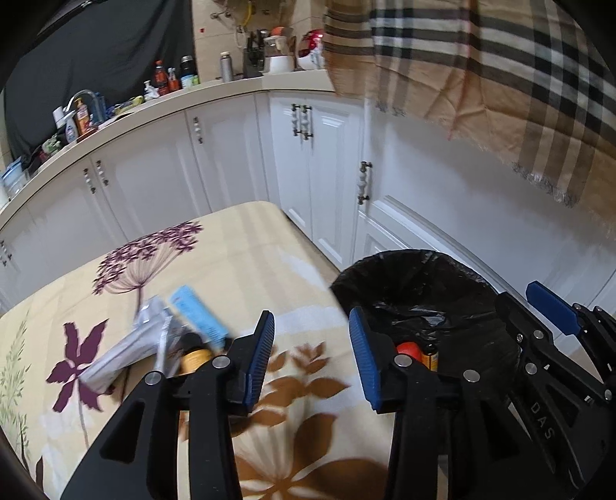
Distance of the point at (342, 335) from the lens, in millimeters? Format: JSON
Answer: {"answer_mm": 161}
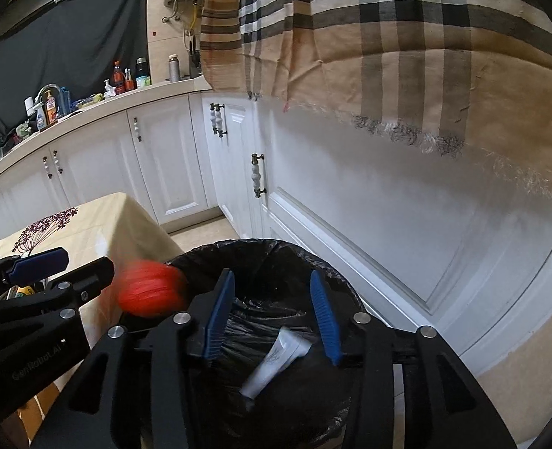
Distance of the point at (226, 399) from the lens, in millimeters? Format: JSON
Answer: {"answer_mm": 212}
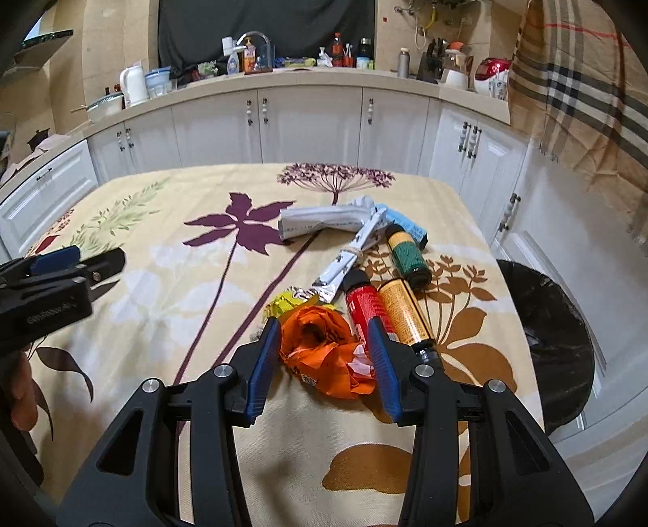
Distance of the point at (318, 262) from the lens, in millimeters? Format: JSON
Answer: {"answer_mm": 211}
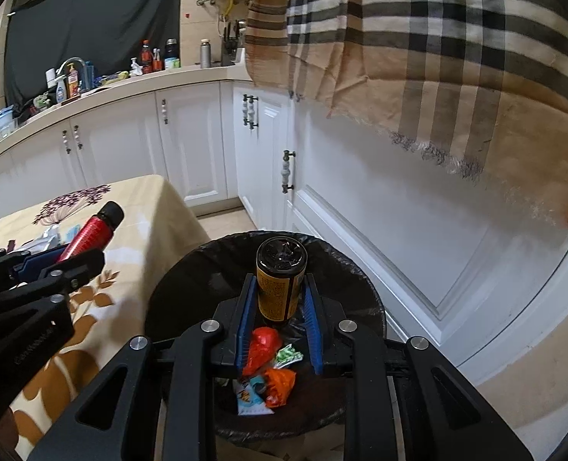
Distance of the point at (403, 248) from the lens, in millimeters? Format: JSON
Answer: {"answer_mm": 323}
